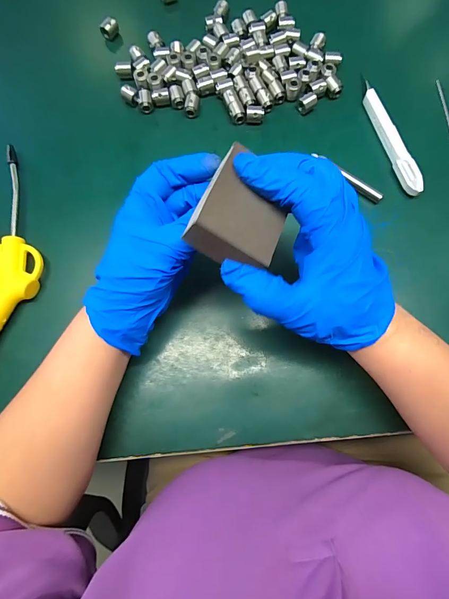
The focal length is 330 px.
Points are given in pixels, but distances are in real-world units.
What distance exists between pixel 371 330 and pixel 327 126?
9.80 inches

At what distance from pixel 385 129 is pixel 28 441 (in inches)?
16.56

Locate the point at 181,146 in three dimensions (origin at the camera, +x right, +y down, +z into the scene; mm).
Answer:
(-47, -165, 354)

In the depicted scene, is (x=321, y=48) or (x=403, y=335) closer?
(x=403, y=335)

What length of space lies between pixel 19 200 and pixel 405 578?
42.2cm

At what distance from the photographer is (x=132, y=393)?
0.947ft

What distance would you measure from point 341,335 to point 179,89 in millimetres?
310

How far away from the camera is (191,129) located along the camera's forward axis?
1.164 feet

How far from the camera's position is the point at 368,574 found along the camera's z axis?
184 millimetres

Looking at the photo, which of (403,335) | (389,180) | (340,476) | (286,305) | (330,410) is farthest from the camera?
(389,180)

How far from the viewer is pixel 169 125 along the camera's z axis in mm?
355

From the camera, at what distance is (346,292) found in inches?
7.83

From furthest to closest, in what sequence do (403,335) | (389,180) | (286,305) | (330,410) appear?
(389,180) > (330,410) > (403,335) > (286,305)

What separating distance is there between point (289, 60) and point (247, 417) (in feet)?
1.213

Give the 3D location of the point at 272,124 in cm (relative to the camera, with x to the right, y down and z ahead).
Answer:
(5.1, -18.6, 34.9)

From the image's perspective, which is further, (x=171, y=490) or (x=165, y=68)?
(x=165, y=68)

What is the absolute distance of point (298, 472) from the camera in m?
0.259

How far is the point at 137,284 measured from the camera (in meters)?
0.228

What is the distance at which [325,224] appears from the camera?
18.6cm

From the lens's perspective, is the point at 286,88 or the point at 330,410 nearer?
the point at 330,410

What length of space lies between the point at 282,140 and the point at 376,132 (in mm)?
99

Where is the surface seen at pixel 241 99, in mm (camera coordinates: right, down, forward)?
(18, -211, 345)

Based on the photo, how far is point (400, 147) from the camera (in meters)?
0.326
